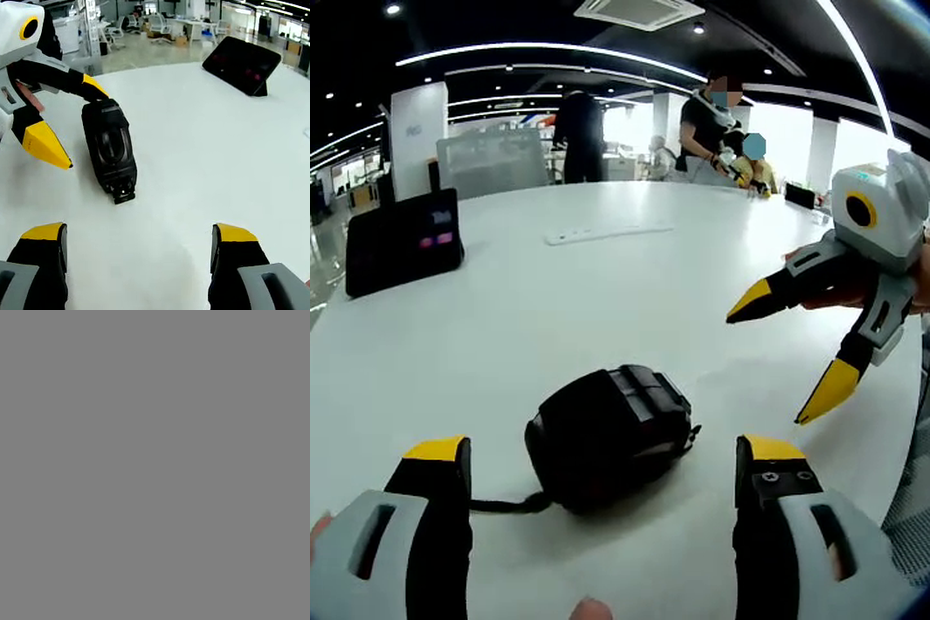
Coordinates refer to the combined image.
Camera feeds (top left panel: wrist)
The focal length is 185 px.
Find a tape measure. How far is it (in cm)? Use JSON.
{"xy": [109, 148], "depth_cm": 17.8}
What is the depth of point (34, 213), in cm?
17.9
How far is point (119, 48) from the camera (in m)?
3.807
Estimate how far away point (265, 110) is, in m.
0.335
